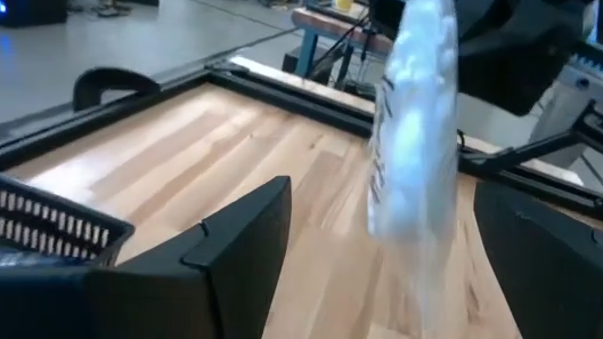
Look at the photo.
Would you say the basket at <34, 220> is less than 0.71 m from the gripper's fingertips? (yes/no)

yes

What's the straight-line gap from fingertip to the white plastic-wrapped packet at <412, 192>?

My estimate: 0.9 cm.

